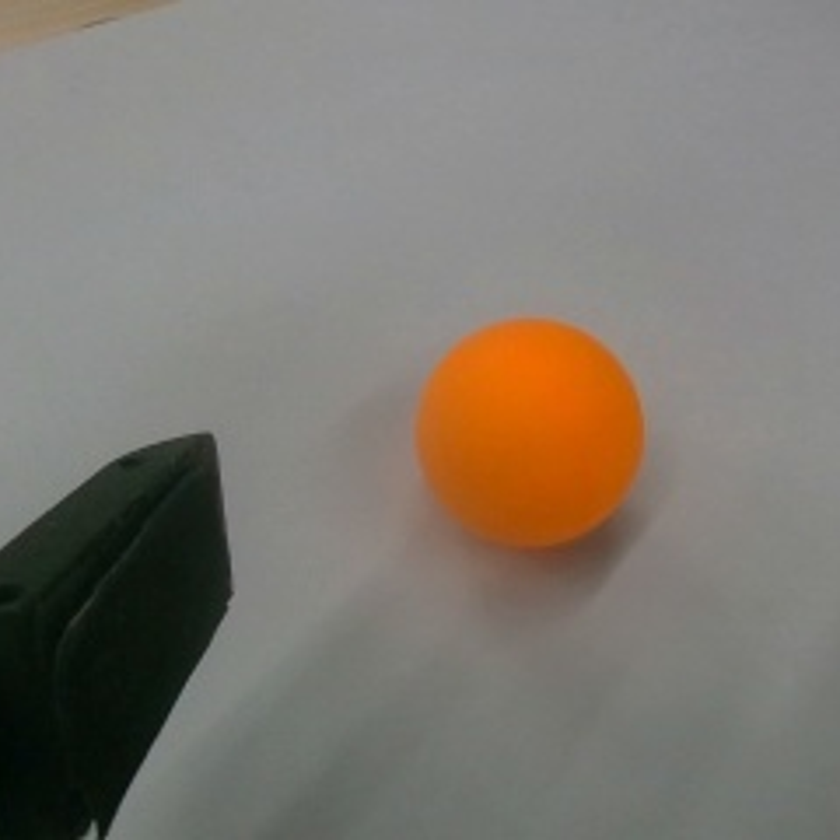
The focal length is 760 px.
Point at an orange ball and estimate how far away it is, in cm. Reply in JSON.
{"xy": [533, 432], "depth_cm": 11.9}
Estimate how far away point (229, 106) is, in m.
0.226
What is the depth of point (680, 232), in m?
0.209
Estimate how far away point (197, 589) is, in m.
0.078
